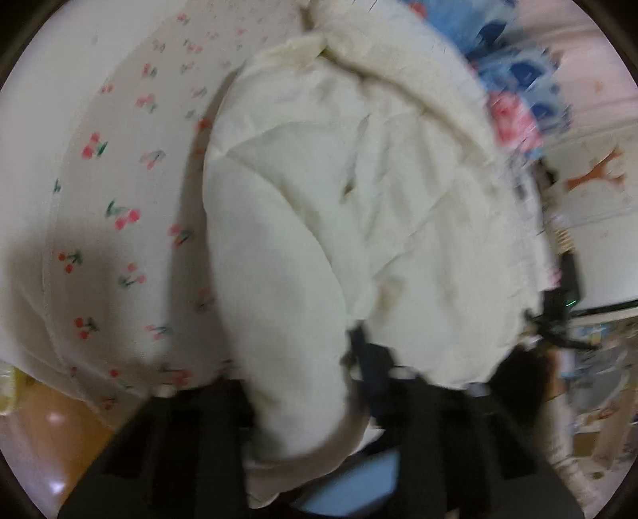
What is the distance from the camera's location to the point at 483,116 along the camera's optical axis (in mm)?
603

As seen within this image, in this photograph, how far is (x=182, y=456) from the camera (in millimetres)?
41

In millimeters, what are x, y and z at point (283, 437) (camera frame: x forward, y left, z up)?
(73, 13, -62)

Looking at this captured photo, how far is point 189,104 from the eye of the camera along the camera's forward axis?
0.349ft

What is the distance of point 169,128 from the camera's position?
100 millimetres

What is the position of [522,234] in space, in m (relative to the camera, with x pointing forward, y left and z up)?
(0.541, -0.607, 0.098)

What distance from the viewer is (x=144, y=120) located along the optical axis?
8.9cm

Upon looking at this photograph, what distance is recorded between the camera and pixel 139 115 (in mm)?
87

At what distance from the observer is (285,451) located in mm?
73

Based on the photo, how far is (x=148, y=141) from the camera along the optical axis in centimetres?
9.2

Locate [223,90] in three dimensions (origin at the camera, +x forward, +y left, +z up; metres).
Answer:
(0.120, 0.062, 0.115)

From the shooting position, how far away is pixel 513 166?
2.409ft
